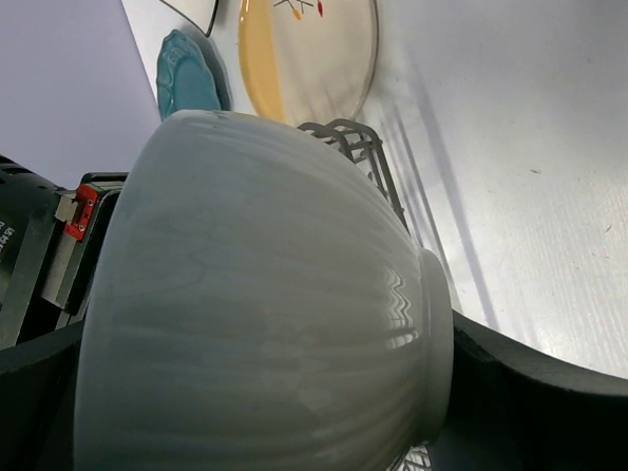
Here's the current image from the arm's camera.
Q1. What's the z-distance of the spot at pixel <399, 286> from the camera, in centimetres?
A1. about 9.7 centimetres

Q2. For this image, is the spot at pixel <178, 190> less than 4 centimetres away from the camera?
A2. no

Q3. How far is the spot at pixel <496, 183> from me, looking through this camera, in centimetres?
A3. about 31.8 centimetres

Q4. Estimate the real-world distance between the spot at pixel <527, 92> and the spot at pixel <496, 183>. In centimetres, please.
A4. about 6.7 centimetres

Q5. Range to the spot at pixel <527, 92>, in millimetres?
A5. about 285 millimetres

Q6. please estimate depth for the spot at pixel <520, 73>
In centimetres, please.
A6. about 28.4 centimetres

